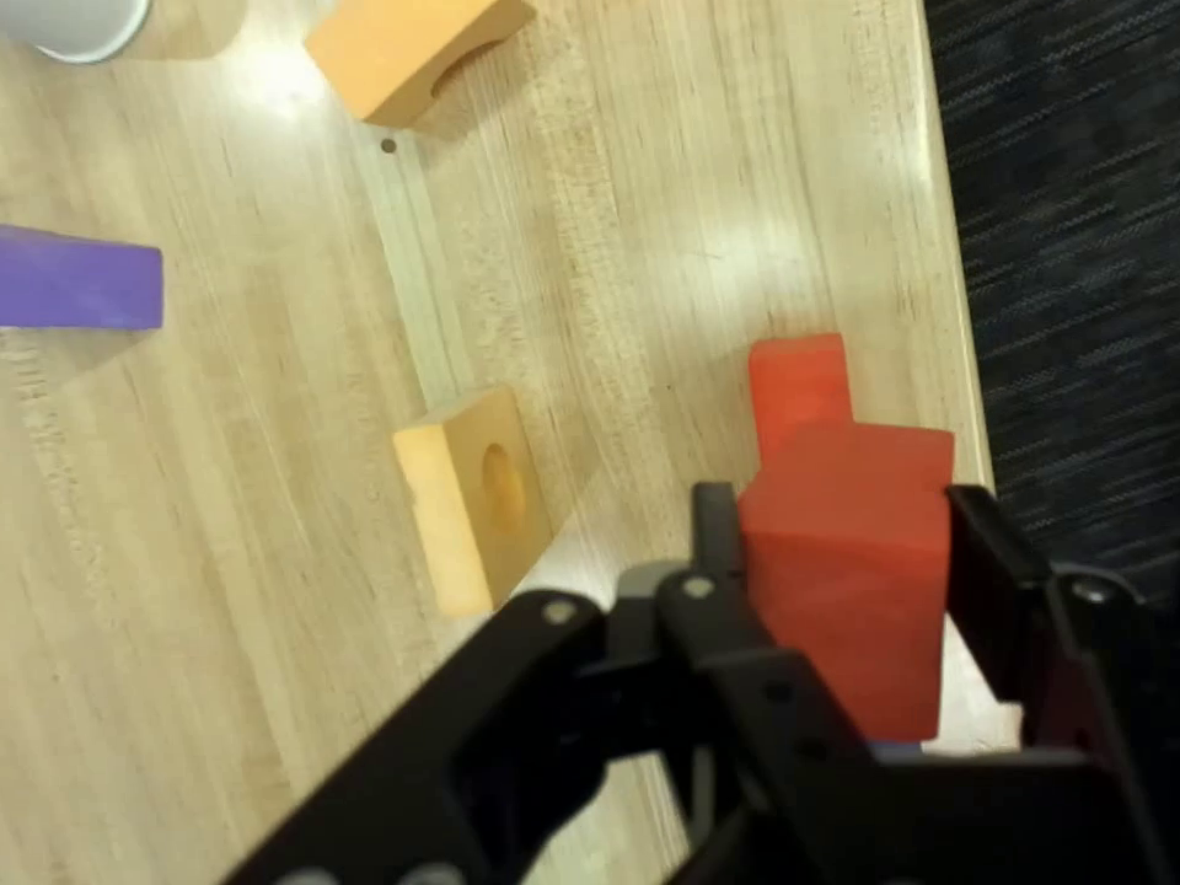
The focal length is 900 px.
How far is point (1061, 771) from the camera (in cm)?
9.3
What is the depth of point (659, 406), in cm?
38.8
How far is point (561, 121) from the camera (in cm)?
36.7
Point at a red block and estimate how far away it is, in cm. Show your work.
Position in the image: (802, 397)
Opposite edges: (752, 403), (848, 392)
Size in pixels = sqrt((848 - 752)**2 + (403 - 392)**2) = 97 px
Real size ~ 3.6 cm
Depth = focal length * real size / size in pixels = 900 * 3.6 / 97 = 33.4 cm
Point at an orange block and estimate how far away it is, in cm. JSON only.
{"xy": [845, 518], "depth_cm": 15.8}
